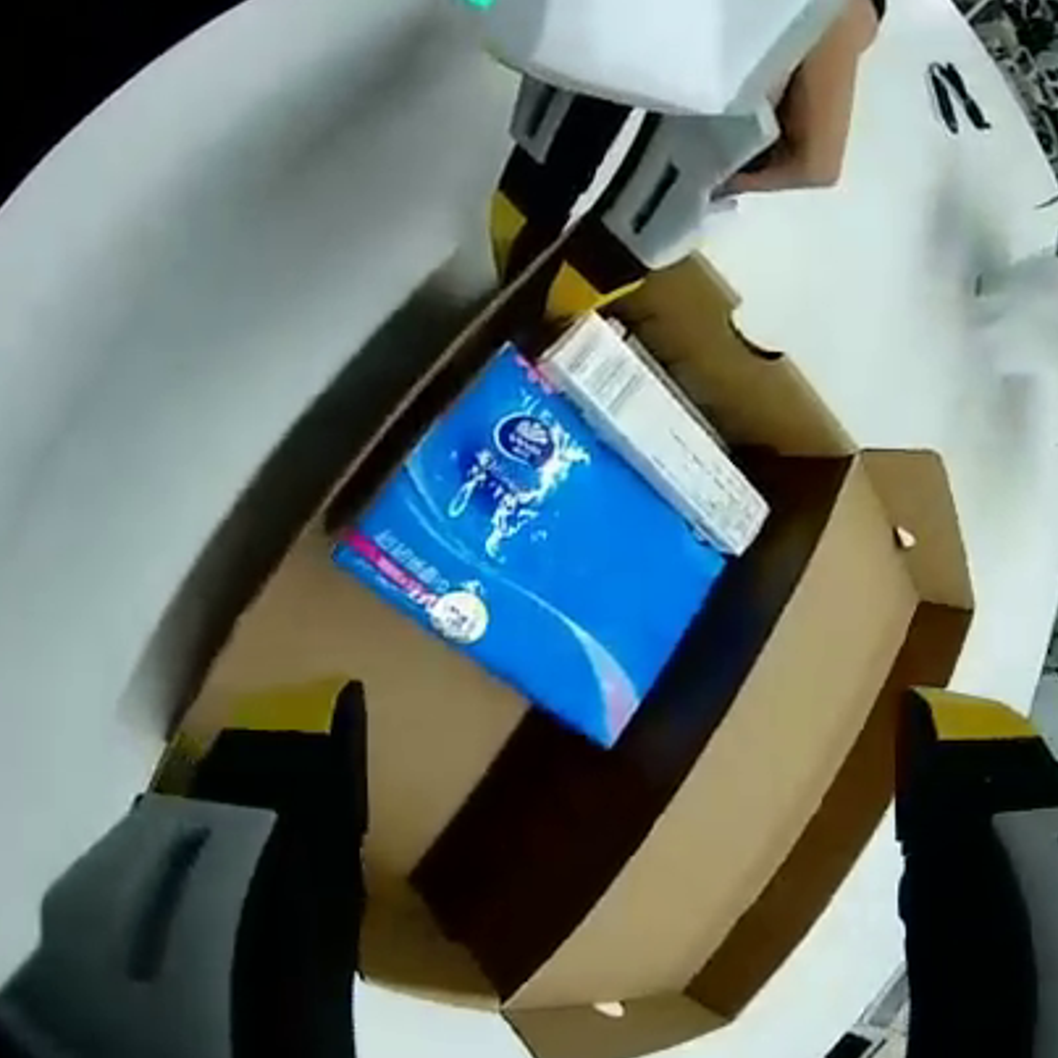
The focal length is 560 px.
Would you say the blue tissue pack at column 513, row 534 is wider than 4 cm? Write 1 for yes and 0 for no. 1
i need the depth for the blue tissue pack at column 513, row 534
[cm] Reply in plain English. The z-distance from the camera to the blue tissue pack at column 513, row 534 is 19 cm.
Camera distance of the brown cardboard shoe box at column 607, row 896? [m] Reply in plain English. In this image, the depth of the brown cardboard shoe box at column 607, row 896 is roughly 0.16 m.
